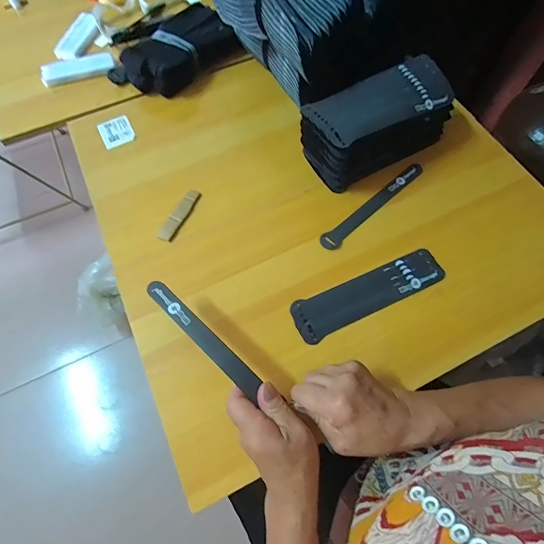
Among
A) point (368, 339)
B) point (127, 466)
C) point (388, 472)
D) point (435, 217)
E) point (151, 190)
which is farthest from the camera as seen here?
point (127, 466)

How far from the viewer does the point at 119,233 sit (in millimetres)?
462

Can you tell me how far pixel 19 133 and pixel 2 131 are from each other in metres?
0.024

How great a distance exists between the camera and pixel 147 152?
0.538 m

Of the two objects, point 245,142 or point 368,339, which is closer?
point 368,339

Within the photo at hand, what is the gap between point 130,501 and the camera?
0.759 m

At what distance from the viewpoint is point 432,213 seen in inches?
26.63

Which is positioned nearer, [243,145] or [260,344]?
[260,344]

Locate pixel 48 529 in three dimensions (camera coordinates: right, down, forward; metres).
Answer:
(-0.488, 0.561, 0.734)

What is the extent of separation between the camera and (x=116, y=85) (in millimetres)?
593

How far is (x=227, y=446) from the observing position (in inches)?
14.36

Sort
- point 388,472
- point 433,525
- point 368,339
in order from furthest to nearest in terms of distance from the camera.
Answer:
point 368,339 > point 388,472 > point 433,525

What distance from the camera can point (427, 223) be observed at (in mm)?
696

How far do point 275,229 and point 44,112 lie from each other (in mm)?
454

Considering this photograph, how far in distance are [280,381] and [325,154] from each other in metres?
0.288

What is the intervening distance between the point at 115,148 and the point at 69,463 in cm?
72.3

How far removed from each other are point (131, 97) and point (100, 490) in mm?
830

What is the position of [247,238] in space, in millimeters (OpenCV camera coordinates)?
(-35, -47, 473)

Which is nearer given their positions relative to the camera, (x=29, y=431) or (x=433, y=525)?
(x=433, y=525)

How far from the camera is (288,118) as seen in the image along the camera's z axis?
0.533 meters

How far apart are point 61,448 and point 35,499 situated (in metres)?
0.104

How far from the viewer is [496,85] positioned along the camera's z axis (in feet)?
3.148

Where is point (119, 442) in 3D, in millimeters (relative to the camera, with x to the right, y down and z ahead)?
(-373, 416, 825)
